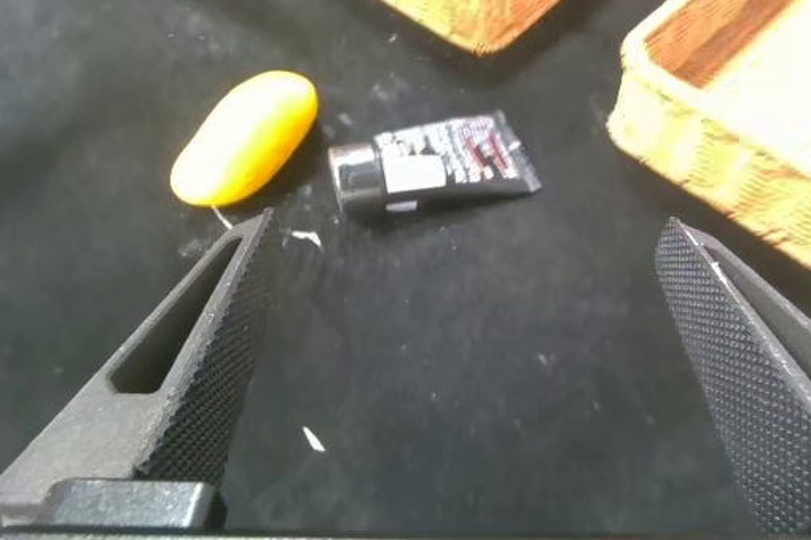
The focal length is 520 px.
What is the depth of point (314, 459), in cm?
28.8
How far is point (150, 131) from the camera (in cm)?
43.0
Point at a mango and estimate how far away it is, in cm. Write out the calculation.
Location: (242, 134)
Edge pixels: (194, 205), (299, 74)
Span in the image = √((299 - 194)² + (205 - 74)²) = 168 px
True span ≈ 12.0 cm
Depth = focal length · true span / span in the image = 520 · 12.0 / 168 = 37.1 cm
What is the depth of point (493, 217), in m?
0.339
